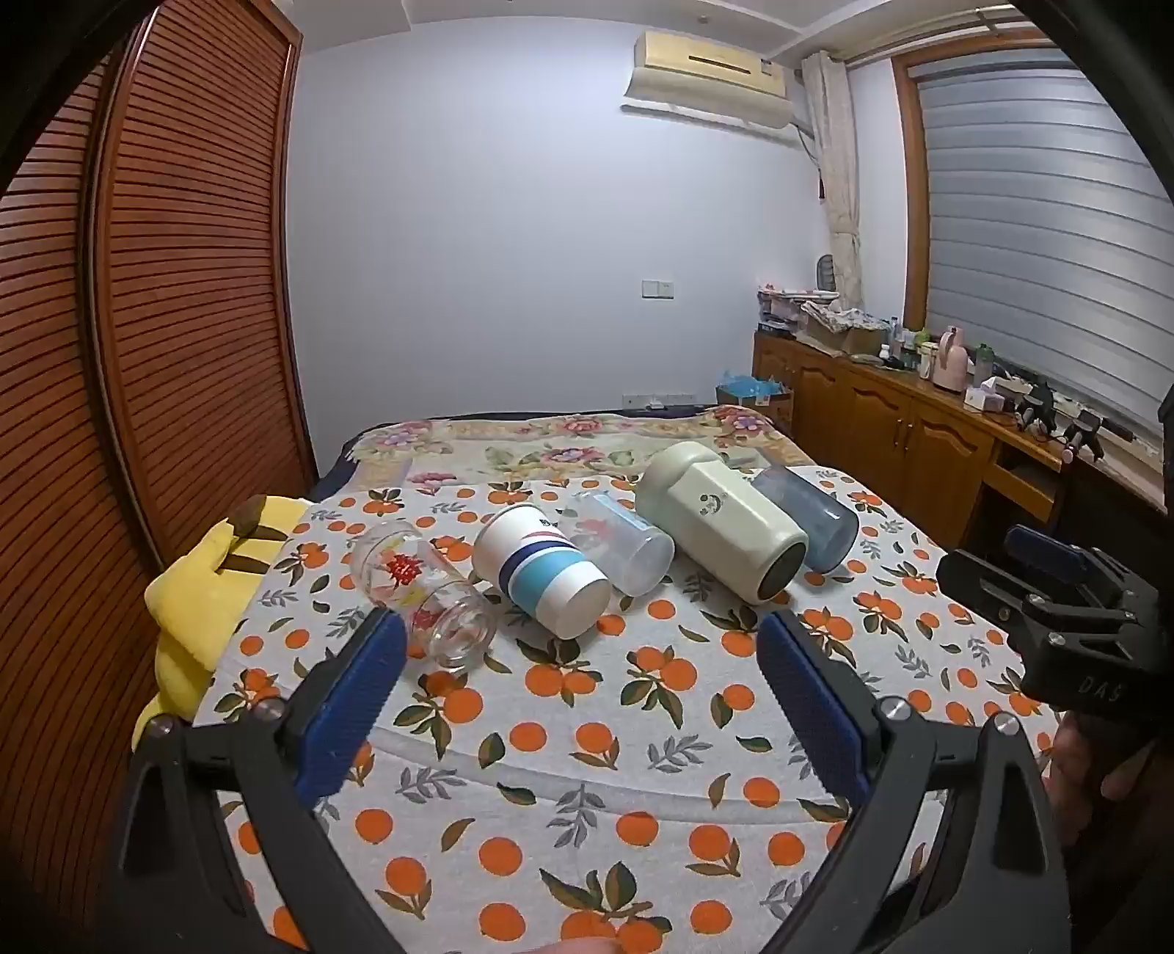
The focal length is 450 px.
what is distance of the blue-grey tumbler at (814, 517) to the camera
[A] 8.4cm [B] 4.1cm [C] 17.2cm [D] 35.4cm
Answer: D
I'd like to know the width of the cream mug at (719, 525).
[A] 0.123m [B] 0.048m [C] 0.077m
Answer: C
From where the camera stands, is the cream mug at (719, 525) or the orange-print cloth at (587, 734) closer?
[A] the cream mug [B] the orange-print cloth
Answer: B
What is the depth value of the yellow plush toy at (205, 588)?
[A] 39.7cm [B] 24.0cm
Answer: A
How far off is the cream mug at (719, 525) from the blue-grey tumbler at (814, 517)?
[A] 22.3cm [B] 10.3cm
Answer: B
